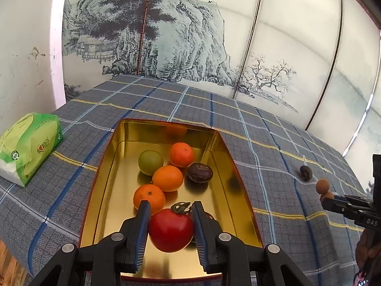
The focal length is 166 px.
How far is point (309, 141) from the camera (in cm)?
52.8
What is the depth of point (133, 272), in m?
0.066
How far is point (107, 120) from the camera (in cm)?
35.1
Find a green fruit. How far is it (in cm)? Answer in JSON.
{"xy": [149, 162], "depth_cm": 23.1}
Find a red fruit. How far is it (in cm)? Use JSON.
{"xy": [171, 229], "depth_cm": 9.9}
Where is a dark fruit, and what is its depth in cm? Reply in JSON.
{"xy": [199, 173], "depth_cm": 24.0}
